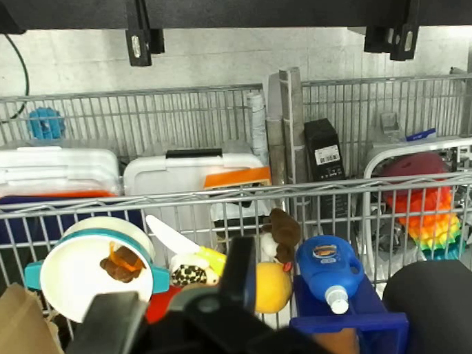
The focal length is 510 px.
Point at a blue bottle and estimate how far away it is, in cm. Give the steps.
Position in the image: (331, 268)
Opposite edges: (308, 286), (357, 258)
Apparent size = sqrt((357 - 308)^2 + (286 - 258)^2) = 56 px
Physical size: about 6.9 cm
Depth = focal length * physical size / apparent size = 510 * 6.9 / 56 = 62.8 cm
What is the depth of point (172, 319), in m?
0.12
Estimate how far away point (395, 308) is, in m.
0.62
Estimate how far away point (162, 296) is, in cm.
63.0
